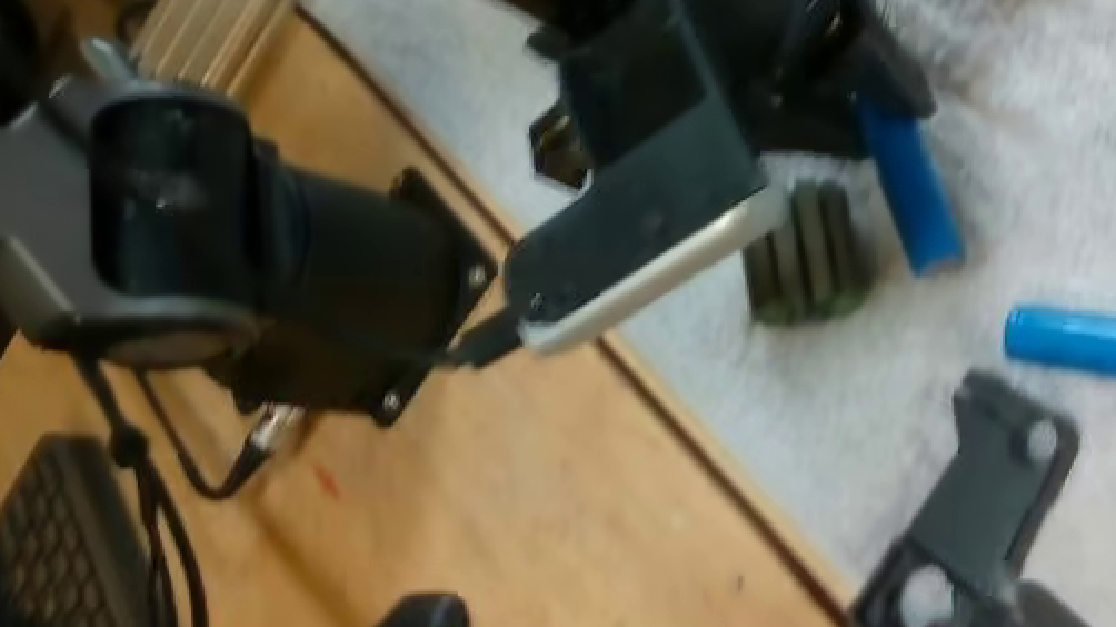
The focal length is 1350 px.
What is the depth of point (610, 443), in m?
0.524
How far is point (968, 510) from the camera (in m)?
0.422
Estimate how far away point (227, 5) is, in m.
0.701
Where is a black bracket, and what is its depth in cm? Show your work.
Position in the image: (959, 554)
Edge pixels: (914, 520), (1018, 570)
Apparent span = sqrt((1018 - 914)^2 + (570 - 520)^2) = 115 px
True span: about 3.5 cm
Distance from the camera = focal length * true span / apparent span = 1350 * 3.5 / 115 = 41.1 cm
